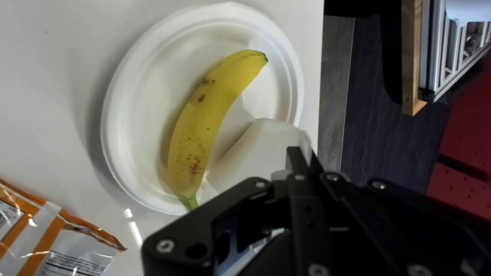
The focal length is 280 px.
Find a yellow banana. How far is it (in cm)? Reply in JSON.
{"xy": [203, 119], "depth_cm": 26.1}
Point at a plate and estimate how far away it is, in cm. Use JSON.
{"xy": [109, 126], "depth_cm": 23.3}
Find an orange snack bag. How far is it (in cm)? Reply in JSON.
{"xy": [58, 238], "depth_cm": 22.4}
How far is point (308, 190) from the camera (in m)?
0.12
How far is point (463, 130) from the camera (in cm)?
266.6
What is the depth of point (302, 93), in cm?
34.2
